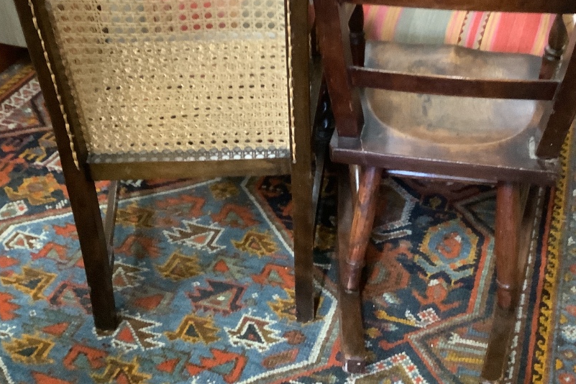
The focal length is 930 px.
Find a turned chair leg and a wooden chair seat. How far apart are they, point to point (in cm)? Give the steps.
Turned chair leg: pixel (347, 268), depth ≈ 175.6 cm
Wooden chair seat: pixel (448, 117), depth ≈ 165.2 cm
Gap across the image ≈ 33.5 cm
Depth gap = 175.6 - 165.2 = 10.4 cm
Total distance = sqrt(gap across the image^2 + depth gap^2) = sqrt(33.5^2 + 10.4^2) = 35.1 cm
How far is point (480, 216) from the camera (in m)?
2.04
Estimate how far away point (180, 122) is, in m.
1.54
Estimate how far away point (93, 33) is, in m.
1.41
